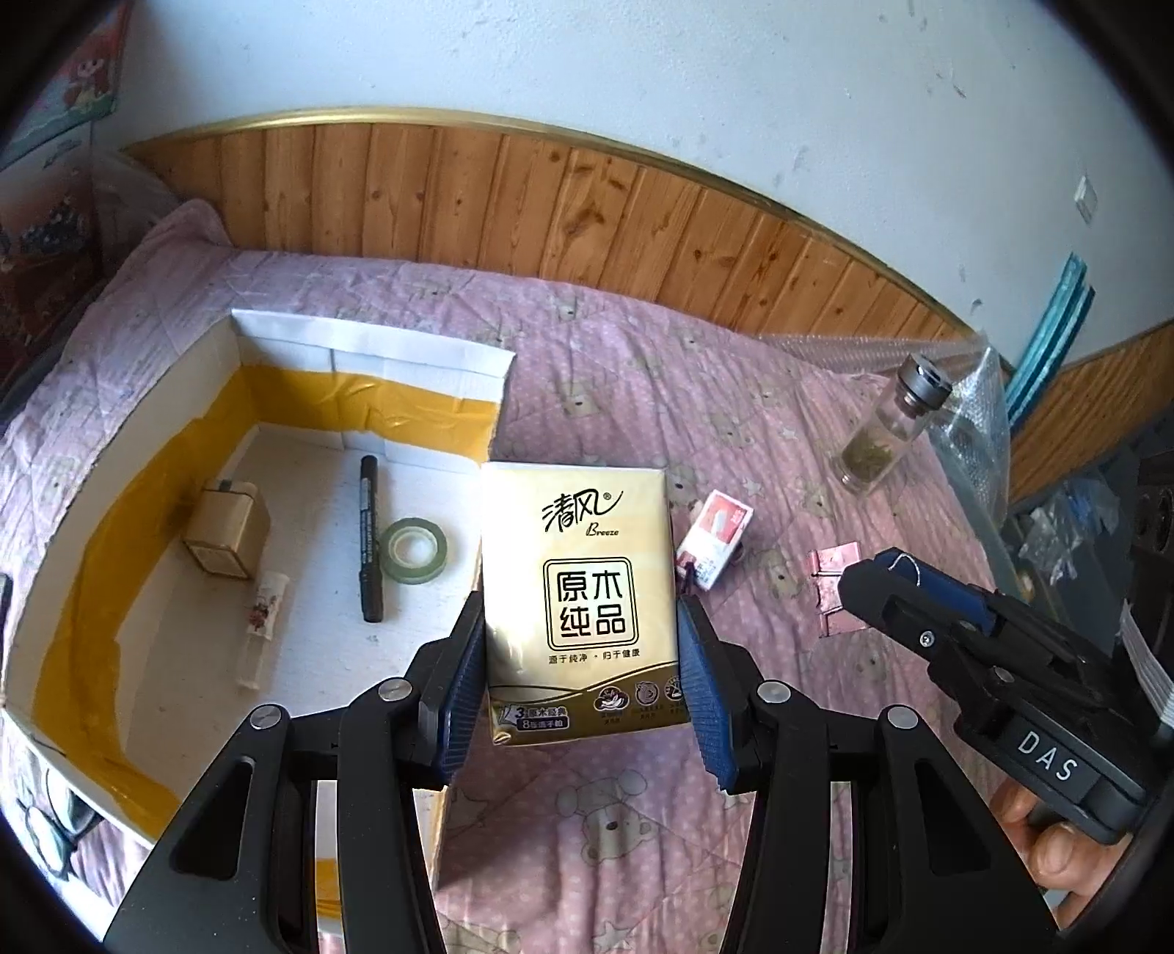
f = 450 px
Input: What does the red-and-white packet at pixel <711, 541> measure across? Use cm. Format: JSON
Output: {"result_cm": 3.8}
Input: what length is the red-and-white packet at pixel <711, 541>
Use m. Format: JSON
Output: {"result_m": 0.062}
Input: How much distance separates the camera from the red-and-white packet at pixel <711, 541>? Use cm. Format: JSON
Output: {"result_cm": 33.1}
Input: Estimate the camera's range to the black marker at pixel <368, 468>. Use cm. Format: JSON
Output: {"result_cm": 31.6}
